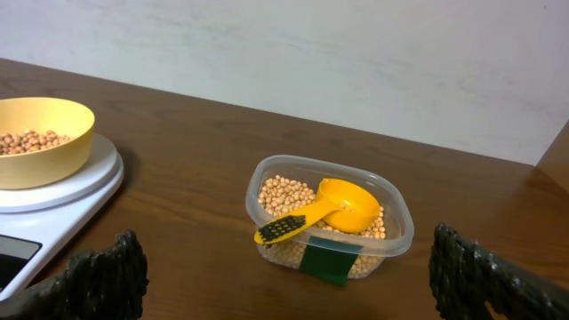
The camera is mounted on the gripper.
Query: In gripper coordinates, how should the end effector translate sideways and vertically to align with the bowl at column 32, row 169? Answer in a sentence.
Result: To line the gripper up with the bowl at column 32, row 169 in its own frame, it should move 21.6 cm to the left and 4.0 cm down.
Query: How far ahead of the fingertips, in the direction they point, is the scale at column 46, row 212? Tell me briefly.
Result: 14.6 cm forward.
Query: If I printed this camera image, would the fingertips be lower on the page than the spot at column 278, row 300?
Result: No.
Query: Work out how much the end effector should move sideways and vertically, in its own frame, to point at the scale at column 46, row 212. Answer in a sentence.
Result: Move 21.8 cm to the left and 8.4 cm down.
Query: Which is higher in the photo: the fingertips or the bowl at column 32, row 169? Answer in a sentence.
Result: The bowl at column 32, row 169 is higher in the photo.
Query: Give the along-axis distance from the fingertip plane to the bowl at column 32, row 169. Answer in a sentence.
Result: The bowl at column 32, row 169 is 14.7 cm ahead.
